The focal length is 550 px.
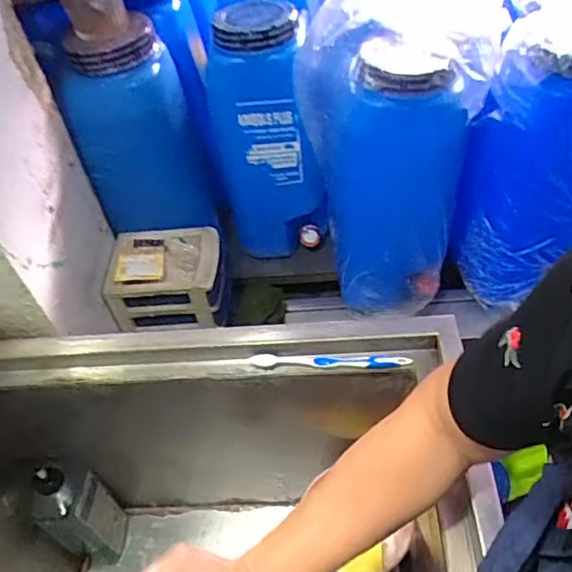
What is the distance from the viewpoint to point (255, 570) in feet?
1.38

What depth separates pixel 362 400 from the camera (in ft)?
2.14

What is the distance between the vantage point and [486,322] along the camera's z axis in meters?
0.93

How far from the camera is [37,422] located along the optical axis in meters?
0.70

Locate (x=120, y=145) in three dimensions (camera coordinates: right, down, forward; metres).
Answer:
(-0.235, -0.200, 0.816)

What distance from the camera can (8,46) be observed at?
0.64 metres

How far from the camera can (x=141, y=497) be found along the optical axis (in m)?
0.89

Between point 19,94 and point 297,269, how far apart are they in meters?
0.52

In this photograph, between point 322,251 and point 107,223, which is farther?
point 322,251

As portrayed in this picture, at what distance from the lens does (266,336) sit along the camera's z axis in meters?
0.62

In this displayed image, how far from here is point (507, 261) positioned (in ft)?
2.73

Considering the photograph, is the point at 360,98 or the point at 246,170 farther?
the point at 246,170

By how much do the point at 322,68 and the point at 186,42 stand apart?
13.46 inches

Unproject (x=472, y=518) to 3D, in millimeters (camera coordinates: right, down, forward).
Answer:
(167, 208, 475)

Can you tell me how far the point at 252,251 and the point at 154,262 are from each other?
205 millimetres

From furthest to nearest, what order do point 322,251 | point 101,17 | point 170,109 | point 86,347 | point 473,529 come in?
point 322,251
point 170,109
point 101,17
point 86,347
point 473,529

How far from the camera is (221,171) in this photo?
876 mm

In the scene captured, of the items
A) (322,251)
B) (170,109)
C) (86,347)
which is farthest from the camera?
(322,251)

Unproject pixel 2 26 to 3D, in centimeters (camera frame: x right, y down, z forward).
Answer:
(-30.4, -27.8, 62.9)

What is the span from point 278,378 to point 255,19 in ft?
1.59

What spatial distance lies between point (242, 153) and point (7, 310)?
1.322ft

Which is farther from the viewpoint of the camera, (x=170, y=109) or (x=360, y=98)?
(x=170, y=109)

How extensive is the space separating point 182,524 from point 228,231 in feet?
1.61
